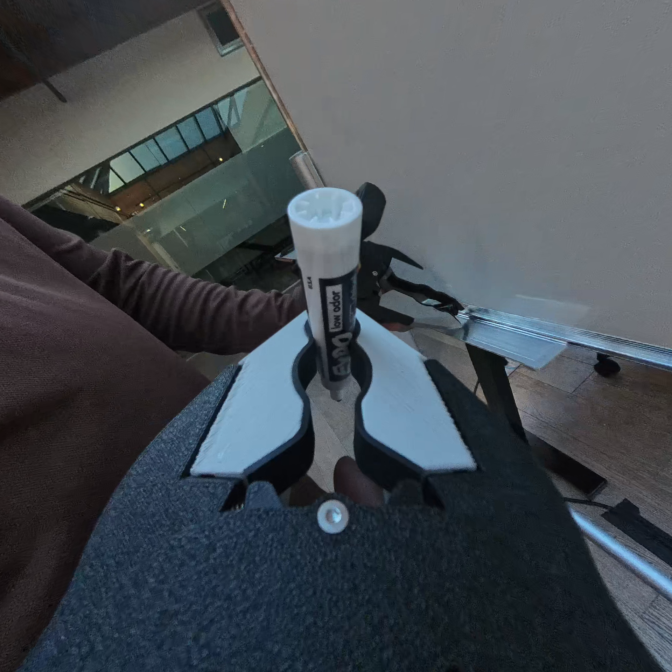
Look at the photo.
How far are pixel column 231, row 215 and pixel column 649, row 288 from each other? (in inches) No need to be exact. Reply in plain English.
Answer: ~171 in
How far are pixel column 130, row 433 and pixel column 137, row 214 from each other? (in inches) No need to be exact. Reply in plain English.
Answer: ~169 in
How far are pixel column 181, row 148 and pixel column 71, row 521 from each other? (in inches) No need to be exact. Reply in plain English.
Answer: ~178 in
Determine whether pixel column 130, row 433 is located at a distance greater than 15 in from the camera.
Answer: no
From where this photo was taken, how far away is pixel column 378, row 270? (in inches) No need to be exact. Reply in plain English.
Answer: About 12 in.
